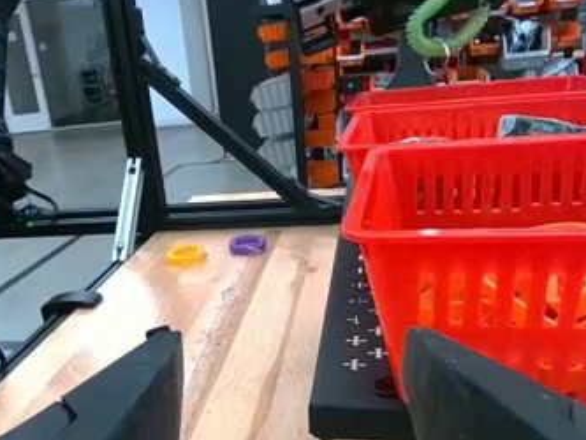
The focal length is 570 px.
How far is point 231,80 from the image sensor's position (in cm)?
360.5

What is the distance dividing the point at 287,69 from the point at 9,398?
9.361 ft

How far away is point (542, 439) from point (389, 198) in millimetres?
169

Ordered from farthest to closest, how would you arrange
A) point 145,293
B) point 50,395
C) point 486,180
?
1. point 145,293
2. point 50,395
3. point 486,180

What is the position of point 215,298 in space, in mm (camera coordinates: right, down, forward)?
(-82, 83, 599)

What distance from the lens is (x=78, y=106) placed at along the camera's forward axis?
4.442m

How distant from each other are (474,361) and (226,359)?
40.8 centimetres

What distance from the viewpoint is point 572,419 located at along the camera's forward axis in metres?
0.072

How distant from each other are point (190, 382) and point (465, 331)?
325mm

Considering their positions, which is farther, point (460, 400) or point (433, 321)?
point (433, 321)

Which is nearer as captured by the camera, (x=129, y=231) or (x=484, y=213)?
(x=484, y=213)

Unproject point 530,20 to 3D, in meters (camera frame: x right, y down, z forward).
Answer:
(0.862, -0.728, 2.240)

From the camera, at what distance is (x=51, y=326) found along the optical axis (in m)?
0.560

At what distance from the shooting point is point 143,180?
80.0 cm

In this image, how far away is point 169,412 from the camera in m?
0.088

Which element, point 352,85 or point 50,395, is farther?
point 352,85

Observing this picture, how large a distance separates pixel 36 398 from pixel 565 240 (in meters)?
0.420

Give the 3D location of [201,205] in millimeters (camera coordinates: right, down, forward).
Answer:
(-142, -22, 876)

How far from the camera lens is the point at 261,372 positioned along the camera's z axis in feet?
1.502

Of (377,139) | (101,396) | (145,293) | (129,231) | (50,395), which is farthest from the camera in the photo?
(129,231)

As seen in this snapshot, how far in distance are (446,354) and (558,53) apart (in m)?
2.423

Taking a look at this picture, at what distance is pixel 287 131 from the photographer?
3249 mm

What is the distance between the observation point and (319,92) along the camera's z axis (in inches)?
121.97
